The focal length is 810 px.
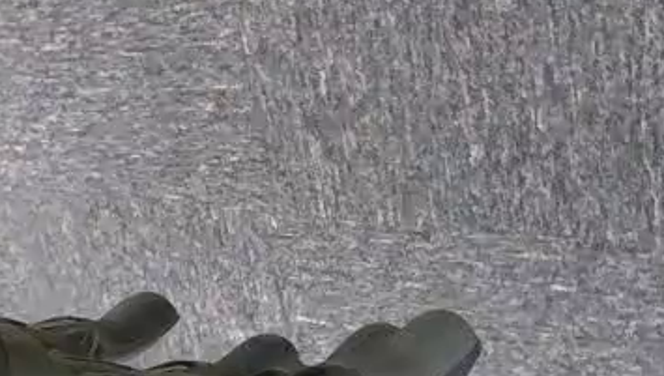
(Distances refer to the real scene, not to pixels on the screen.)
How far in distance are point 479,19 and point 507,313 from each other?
0.26m

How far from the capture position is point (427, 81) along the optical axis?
0.69 m

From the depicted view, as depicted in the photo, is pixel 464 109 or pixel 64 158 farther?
pixel 64 158

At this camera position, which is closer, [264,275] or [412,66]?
[412,66]

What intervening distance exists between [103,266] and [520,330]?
0.53 m

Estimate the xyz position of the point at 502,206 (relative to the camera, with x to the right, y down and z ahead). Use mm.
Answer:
(141, 16, 700)

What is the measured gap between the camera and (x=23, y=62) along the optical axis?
94.1 centimetres

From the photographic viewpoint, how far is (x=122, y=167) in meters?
0.92

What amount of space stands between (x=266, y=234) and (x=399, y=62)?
250 mm

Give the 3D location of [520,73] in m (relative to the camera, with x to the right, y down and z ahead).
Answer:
(0.144, -0.088, 0.647)

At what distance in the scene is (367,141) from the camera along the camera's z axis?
0.74 m

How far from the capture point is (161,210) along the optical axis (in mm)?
914

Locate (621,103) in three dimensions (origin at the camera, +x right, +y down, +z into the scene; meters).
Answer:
(0.211, -0.062, 0.620)

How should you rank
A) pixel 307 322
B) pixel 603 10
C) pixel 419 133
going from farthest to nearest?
pixel 307 322, pixel 419 133, pixel 603 10

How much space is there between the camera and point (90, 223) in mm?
990

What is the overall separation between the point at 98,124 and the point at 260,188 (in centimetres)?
22.6

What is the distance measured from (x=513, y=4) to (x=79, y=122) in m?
0.53

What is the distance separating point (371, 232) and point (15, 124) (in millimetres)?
499

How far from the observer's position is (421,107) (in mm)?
699

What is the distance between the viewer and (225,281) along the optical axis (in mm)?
907

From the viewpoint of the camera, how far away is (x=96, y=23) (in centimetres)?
85.4

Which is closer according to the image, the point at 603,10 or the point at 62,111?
the point at 603,10

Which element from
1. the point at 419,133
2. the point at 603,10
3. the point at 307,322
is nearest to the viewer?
the point at 603,10
